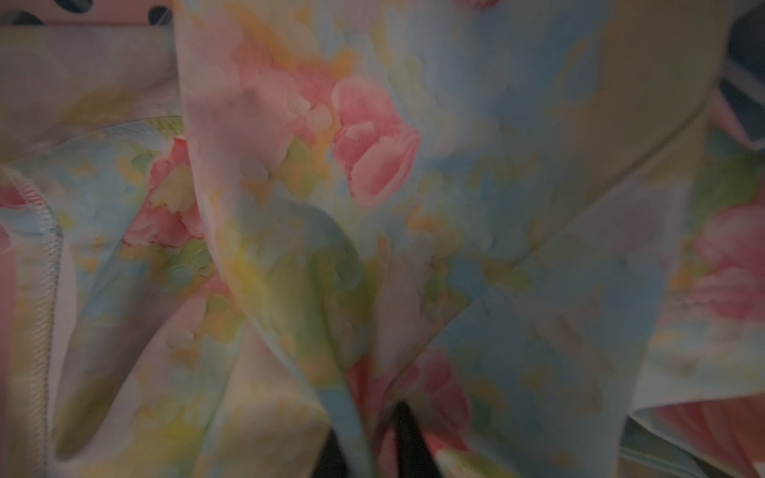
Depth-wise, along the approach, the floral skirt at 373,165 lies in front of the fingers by three centimetres.
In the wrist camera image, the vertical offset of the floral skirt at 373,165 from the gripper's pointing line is seven centimetres up.
